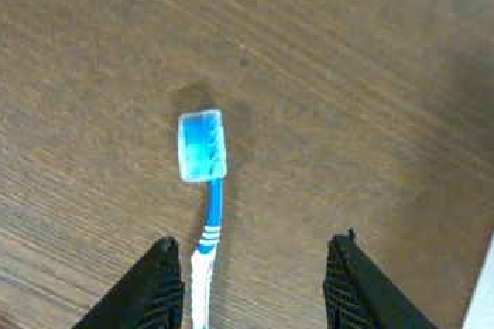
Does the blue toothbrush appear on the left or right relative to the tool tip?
With the gripper as reference, the blue toothbrush sits to the left.
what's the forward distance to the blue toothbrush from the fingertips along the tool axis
Along the tool axis, the blue toothbrush sits beyond the tool tip by 13.4 cm.
